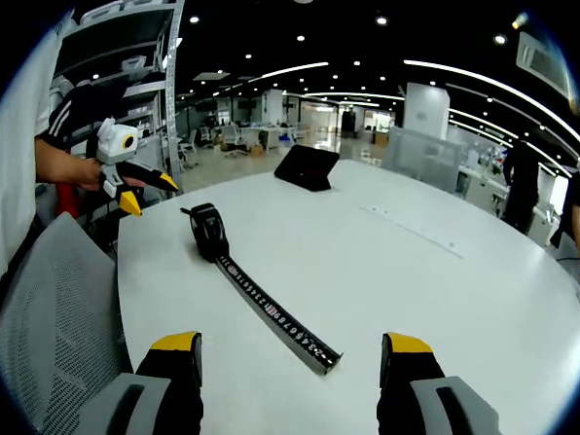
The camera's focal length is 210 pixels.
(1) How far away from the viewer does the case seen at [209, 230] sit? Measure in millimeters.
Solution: Around 307 millimeters.
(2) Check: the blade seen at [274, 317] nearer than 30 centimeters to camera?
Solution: Yes
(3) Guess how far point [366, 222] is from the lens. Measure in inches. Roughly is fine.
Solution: Point [366, 222] sits about 18 inches away.
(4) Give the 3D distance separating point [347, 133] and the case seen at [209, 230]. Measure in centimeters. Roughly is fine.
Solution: Around 539 centimeters.
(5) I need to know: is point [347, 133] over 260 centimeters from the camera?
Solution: Yes
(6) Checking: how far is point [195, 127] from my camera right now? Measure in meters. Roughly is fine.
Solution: 4.86 meters.
